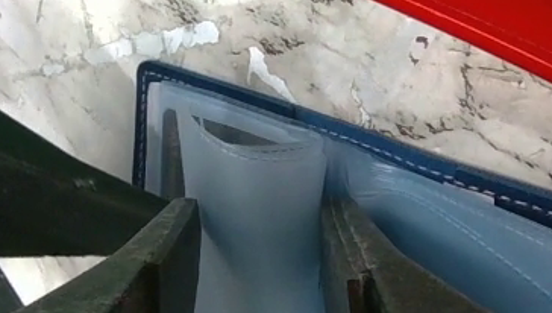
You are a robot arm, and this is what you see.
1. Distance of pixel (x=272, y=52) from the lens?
roughly 0.158 m
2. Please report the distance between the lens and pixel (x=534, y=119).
roughly 0.119 m
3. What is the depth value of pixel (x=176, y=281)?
roughly 0.122 m
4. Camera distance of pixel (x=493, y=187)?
roughly 0.128 m
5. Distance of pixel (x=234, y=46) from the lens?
roughly 0.166 m
